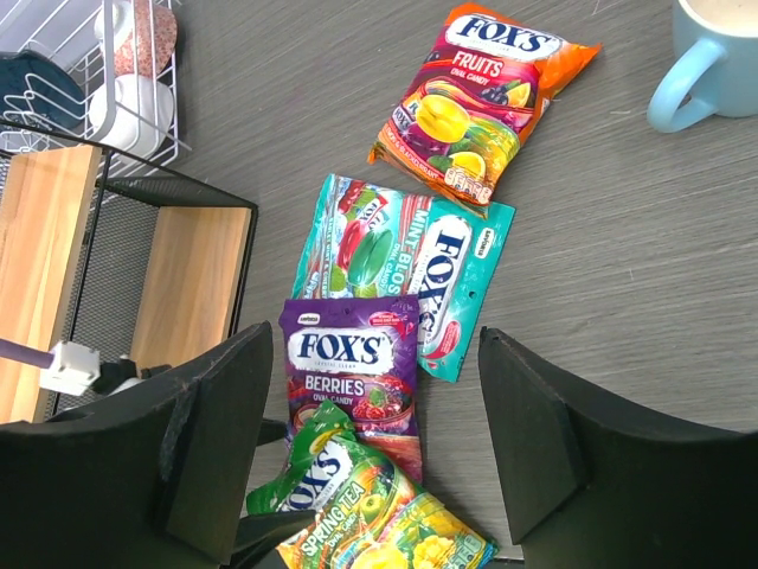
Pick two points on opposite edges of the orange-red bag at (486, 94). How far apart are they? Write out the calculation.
Real size ≈ 12.8 cm
Endpoints: (432, 187), (526, 28)
Size in the image = √((526 − 432)² + (187 − 28)²) = 185 px
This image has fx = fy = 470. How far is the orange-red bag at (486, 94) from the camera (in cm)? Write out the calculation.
Depth = focal length × real size ÷ size in the image = 470 × 12.8 ÷ 185 = 32.5 cm
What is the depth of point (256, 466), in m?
0.430
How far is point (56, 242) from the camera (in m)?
0.353
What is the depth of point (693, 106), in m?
0.269
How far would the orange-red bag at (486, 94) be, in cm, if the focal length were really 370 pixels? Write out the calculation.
Depth = focal length × real size ÷ size in the image = 370 × 12.8 ÷ 185 = 25.6 cm
